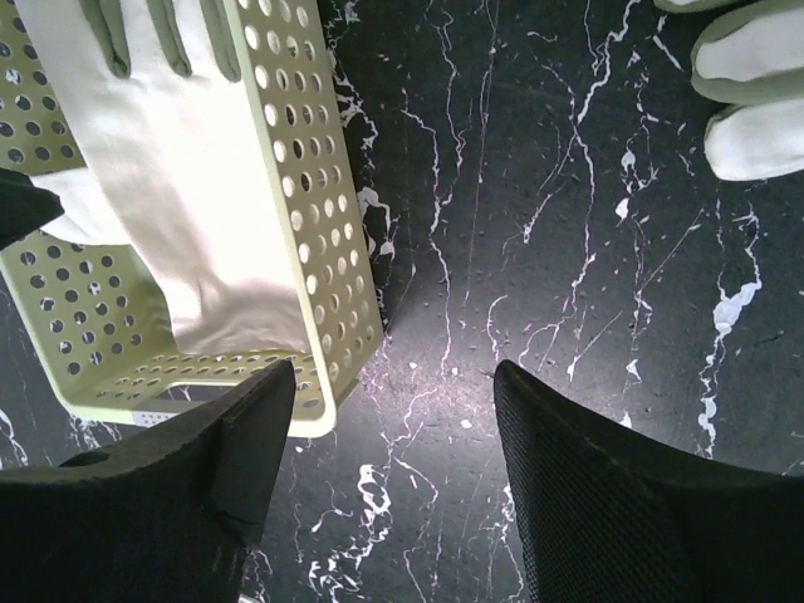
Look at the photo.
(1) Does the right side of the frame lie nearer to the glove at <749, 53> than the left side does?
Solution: yes
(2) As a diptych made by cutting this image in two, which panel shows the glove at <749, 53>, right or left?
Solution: right
